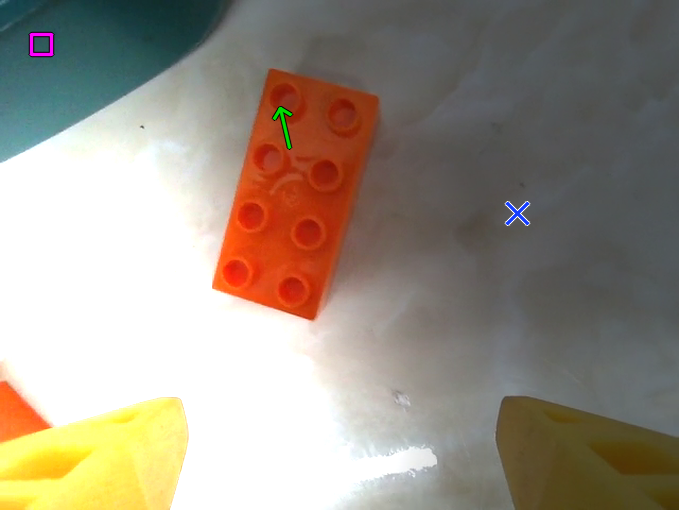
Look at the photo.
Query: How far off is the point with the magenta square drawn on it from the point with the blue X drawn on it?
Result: 12.5 cm
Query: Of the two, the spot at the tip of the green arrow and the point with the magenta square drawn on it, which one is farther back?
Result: the spot at the tip of the green arrow
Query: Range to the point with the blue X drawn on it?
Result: 12.5 cm
